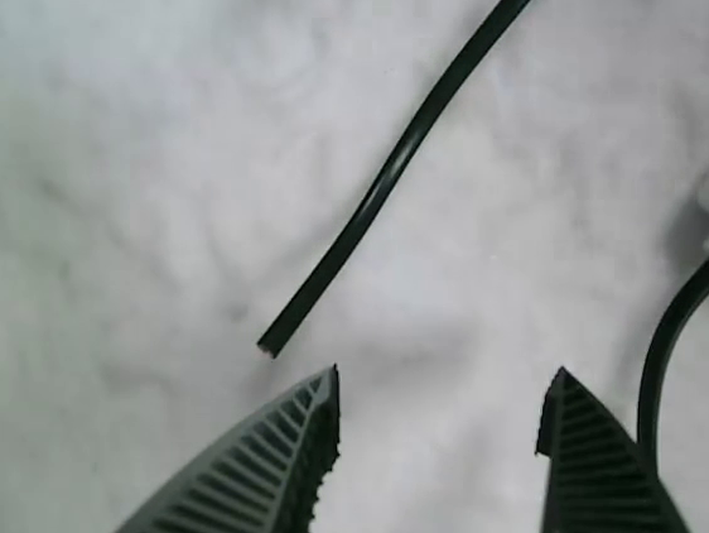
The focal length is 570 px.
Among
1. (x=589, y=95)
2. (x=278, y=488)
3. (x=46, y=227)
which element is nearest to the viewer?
(x=278, y=488)

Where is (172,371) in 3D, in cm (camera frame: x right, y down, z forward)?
(-4.5, 2.6, 14.4)

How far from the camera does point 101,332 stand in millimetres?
145

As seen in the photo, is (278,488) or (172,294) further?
(172,294)

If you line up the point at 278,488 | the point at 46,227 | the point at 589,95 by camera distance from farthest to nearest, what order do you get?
the point at 46,227 > the point at 589,95 > the point at 278,488

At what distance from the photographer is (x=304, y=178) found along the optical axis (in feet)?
0.434

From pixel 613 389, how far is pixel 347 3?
10.4 centimetres

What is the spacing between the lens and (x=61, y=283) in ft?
0.472

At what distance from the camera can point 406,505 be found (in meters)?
0.141

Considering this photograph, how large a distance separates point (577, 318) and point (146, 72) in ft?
0.370

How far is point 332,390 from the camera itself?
118mm

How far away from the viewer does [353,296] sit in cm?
13.5

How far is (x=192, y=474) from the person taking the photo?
9.3 centimetres

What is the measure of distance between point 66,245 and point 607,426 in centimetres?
12.7

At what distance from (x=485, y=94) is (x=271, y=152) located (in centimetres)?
4.9

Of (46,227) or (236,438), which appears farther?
(46,227)

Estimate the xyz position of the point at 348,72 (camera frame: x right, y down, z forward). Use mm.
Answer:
(-1, -43, 128)

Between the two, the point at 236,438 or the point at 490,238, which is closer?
the point at 236,438

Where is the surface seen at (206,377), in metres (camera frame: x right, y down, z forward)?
(-0.037, 0.027, 0.143)

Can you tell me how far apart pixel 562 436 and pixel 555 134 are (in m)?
0.063

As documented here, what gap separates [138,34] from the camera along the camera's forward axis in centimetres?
13.2

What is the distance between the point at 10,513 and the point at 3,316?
0.055 m

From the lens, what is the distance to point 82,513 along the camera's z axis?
0.153m
